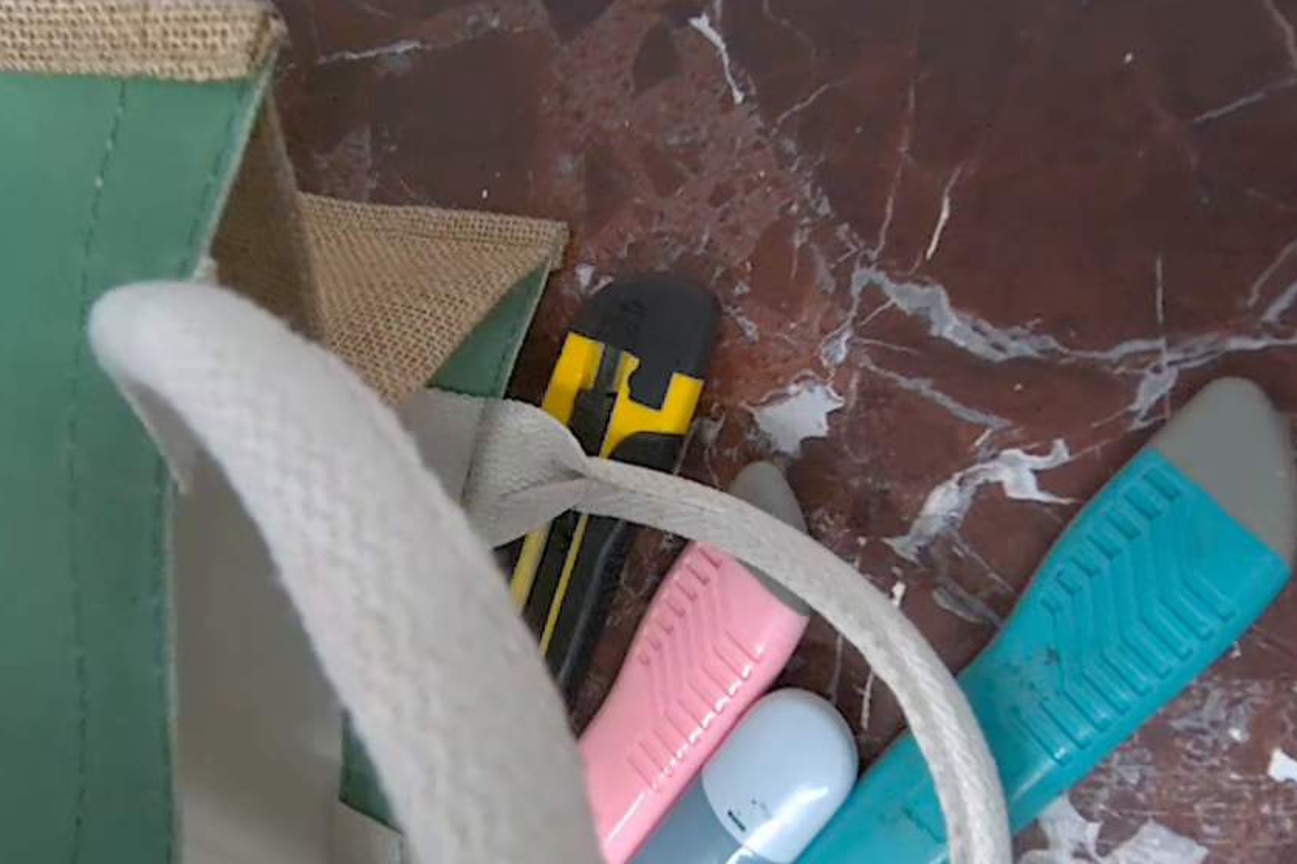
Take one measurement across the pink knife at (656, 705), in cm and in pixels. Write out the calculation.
Physical span: about 2.9 cm
Edges: (615, 680), (717, 744)
Apparent span = sqrt((717 - 615)^2 + (744 - 680)^2) = 120 px
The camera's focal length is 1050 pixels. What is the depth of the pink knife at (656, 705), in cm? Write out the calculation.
Distance = focal length * physical span / apparent span = 1050 * 2.9 / 120 = 25.4 cm
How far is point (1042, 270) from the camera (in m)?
0.231
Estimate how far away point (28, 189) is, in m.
0.189
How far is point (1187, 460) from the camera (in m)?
0.204
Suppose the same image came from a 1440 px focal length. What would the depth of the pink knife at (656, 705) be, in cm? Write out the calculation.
Distance = focal length * physical span / apparent span = 1440 * 2.9 / 120 = 34.8 cm
